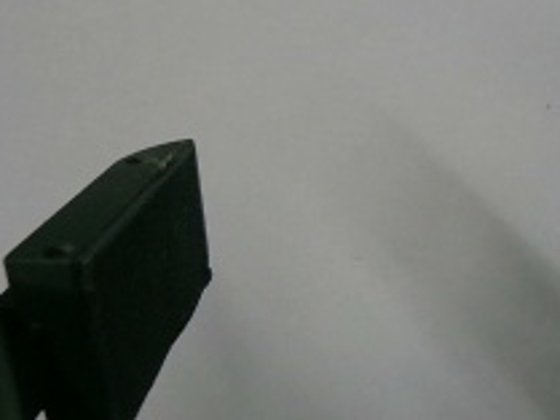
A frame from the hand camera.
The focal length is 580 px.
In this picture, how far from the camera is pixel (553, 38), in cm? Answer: About 15.7 cm.
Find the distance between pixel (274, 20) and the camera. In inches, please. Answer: About 7.7 in.
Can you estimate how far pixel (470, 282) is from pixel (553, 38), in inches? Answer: About 3.1 in.
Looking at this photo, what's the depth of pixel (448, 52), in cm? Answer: About 16.8 cm.
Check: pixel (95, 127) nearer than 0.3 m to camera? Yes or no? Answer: Yes.
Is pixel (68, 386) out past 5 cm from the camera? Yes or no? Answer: Yes.
